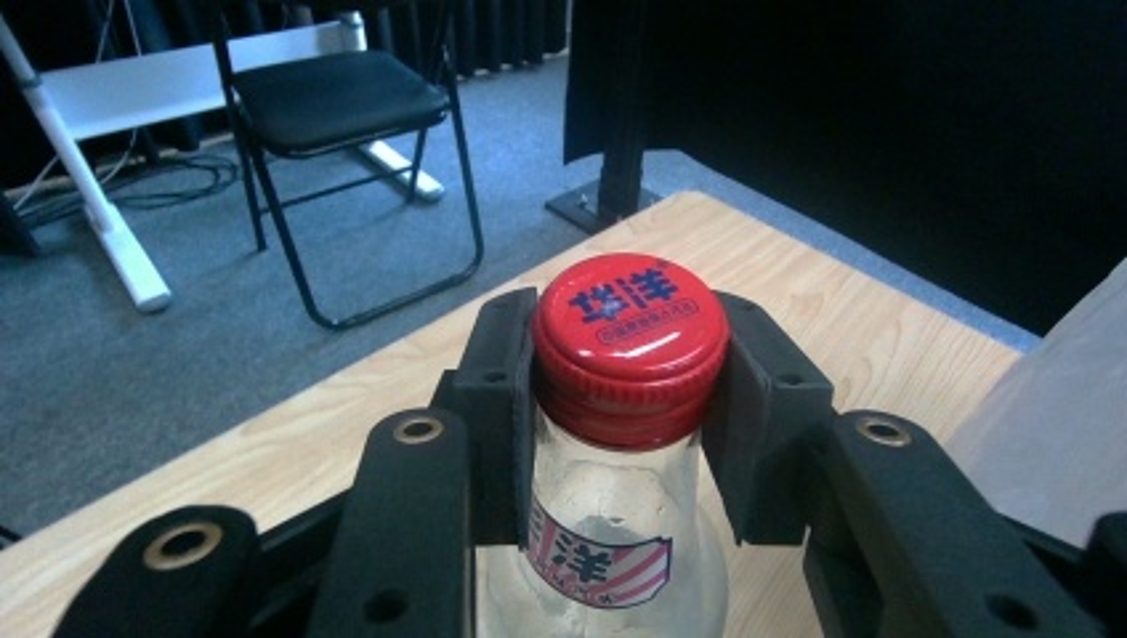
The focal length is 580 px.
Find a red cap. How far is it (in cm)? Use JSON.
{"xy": [628, 320], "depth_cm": 8.8}
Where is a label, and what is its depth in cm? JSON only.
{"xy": [612, 578], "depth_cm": 9.6}
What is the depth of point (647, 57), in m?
1.353
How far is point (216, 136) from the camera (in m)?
1.863
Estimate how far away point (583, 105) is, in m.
1.455
